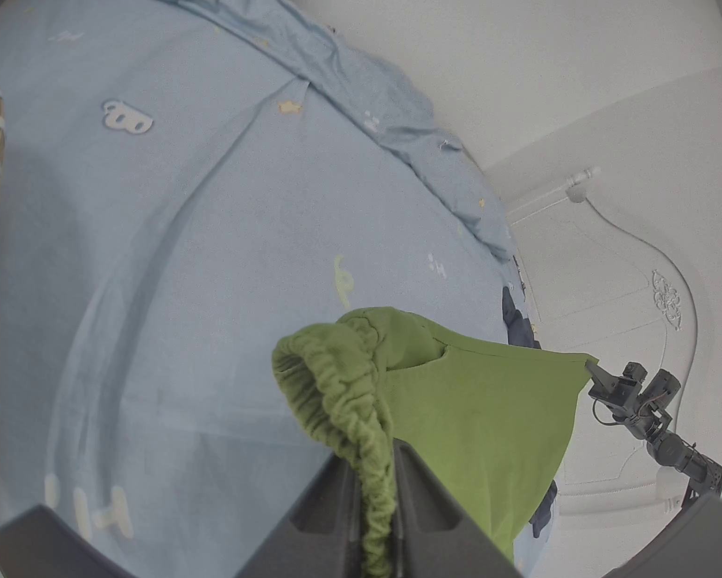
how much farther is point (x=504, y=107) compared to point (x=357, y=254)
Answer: Point (x=504, y=107) sits 0.858 m further back.
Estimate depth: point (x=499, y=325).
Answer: The depth is 0.508 m.
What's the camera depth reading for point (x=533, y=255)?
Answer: Maybe 0.960 m.
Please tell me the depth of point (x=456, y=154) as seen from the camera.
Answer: It's about 0.582 m away.
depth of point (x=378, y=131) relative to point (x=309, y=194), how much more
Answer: 0.161 m farther.
